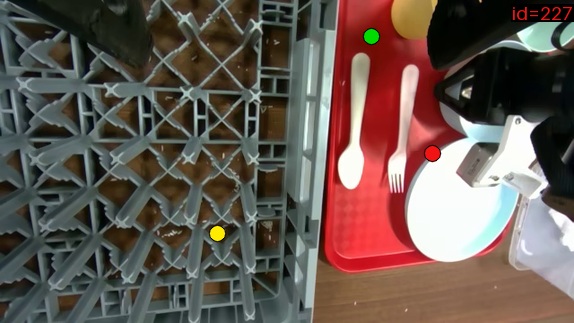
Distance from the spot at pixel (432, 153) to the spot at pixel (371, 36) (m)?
0.174 m

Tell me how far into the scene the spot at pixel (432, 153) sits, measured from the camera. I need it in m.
0.388 m

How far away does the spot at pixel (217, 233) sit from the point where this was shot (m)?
0.339 m

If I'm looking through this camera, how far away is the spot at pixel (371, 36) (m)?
0.329 m

